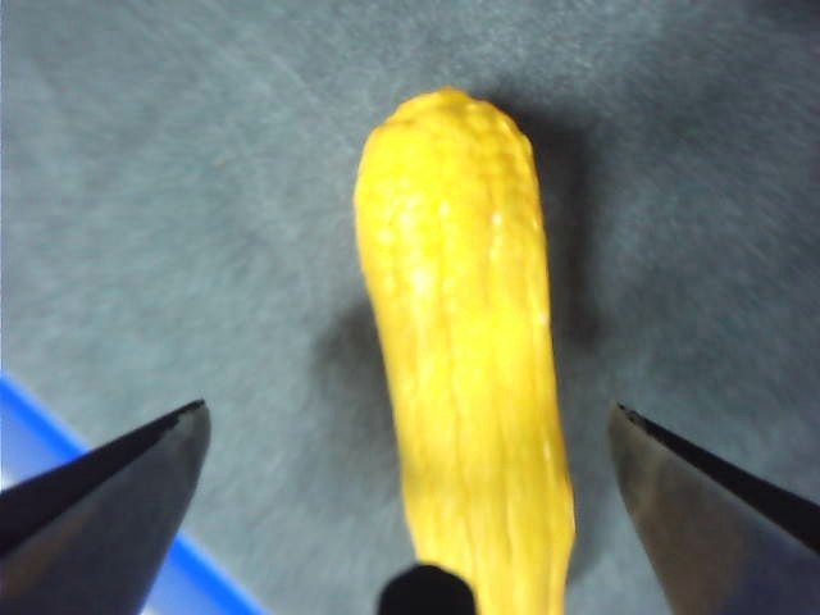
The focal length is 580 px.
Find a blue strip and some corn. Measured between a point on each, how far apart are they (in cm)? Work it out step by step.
Blue strip: pixel (206, 564), depth ~ 17.7 cm
Corn: pixel (468, 347), depth ~ 11.6 cm
Gap in the image plane ~ 10.3 cm
Depth gap = 17.7 - 11.6 = 6.1 cm
Distance = sqrt(gap in the image plane**2 + depth gap**2) = sqrt(10.3**2 + 6.1**2) = 12.0 cm
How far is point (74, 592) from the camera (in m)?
0.084
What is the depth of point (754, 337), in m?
0.149
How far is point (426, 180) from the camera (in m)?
0.113
